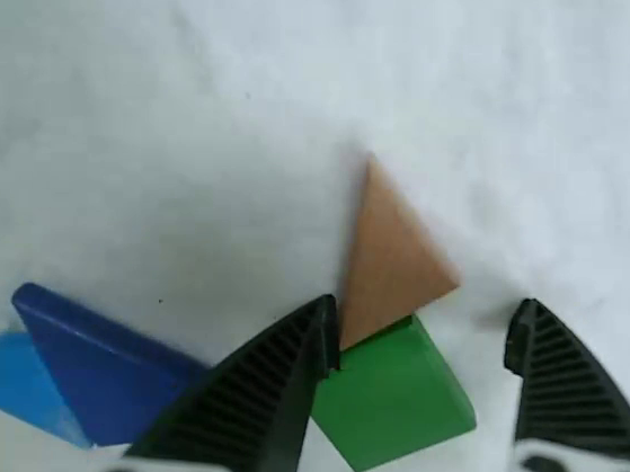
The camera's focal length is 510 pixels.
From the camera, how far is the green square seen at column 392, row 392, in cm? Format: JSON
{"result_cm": 12.4}
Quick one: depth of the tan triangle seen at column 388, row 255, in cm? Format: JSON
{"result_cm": 11.2}
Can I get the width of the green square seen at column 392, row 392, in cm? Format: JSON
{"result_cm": 3.6}
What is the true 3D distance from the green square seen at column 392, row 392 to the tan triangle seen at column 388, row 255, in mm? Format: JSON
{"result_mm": 36}
